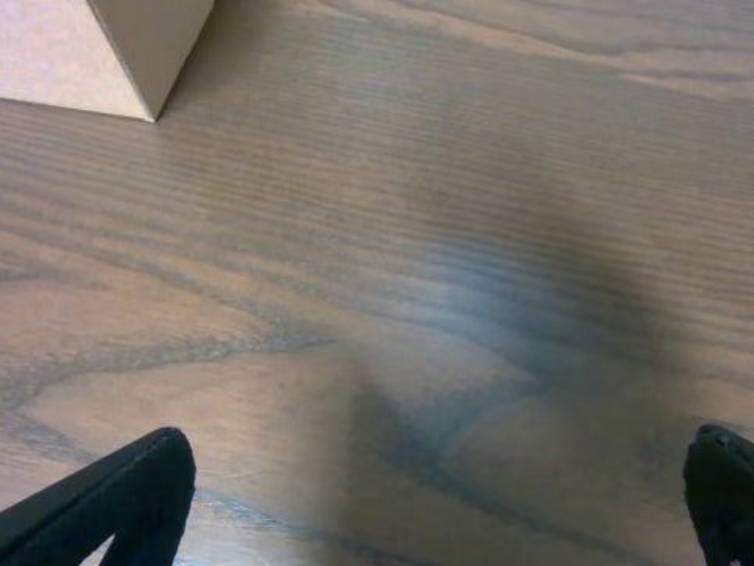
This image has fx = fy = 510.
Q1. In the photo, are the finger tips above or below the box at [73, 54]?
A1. below

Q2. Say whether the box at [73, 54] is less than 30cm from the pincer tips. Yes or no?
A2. yes

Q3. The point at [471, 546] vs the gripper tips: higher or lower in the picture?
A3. lower

